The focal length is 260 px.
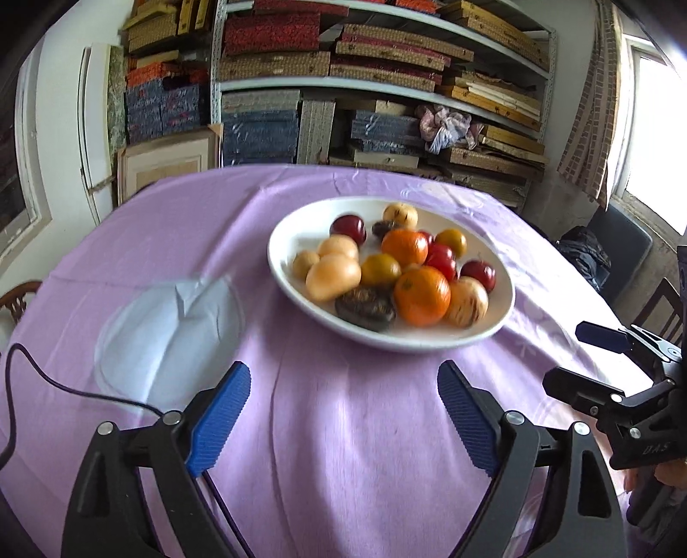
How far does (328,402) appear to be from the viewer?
0.17 m

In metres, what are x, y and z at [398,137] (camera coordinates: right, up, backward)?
(0.276, 0.791, -1.172)

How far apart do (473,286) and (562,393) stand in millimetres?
124

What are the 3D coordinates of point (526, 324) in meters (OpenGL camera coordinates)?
(0.203, -0.036, -0.244)

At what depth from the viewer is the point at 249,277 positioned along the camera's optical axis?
0.26 meters

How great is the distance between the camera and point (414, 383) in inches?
7.34

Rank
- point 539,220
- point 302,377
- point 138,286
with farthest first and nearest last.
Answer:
1. point 539,220
2. point 138,286
3. point 302,377

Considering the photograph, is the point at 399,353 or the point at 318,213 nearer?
the point at 399,353

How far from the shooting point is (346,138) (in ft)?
4.06

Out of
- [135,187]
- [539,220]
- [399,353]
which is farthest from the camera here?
[539,220]

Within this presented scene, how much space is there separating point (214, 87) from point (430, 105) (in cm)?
111.7

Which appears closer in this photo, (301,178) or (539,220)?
(301,178)

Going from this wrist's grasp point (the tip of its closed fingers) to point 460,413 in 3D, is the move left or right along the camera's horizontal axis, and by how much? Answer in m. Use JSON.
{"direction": "right", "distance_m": 0.044}

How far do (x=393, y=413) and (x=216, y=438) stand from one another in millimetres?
126

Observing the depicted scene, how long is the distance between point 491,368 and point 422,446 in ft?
0.33

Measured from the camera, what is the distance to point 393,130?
115.0cm

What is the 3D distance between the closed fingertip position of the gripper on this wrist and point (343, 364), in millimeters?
66

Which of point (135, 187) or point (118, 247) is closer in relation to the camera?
point (118, 247)

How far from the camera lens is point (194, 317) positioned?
0.693 feet

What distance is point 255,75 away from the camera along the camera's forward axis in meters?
0.87

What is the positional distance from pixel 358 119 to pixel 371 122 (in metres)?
0.07

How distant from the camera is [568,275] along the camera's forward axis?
34.4 centimetres

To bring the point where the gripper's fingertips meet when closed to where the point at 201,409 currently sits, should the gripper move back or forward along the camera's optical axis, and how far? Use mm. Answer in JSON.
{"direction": "back", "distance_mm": 58}

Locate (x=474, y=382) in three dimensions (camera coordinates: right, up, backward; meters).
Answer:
(0.106, -0.073, -0.188)

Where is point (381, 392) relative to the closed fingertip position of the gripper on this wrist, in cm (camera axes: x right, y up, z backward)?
(2.7, -3.7, -4.9)

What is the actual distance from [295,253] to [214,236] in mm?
133

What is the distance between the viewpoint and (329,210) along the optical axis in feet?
1.08
